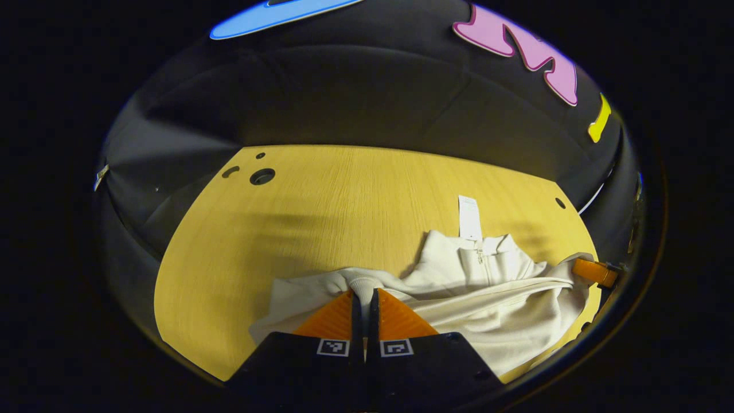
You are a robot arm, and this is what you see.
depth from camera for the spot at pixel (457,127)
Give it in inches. 12.4 in.
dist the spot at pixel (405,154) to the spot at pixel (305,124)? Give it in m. 0.243 m.
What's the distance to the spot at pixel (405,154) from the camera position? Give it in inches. 16.0 in.
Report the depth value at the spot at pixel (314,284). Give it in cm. 19.4 cm.
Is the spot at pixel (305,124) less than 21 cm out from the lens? No.
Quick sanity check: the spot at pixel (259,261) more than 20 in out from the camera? No.
